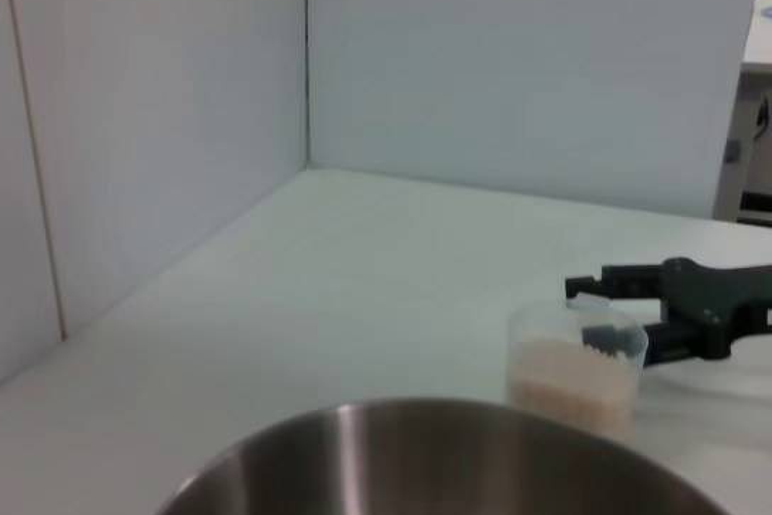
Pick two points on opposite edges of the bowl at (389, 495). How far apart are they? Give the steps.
Actual size ≈ 19.5 cm
Edge pixels: (175, 495), (703, 495)
Size in pixels = 703 - 175 = 528 px
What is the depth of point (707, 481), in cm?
45.9
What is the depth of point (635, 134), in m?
0.77
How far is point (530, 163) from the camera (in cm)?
81.9
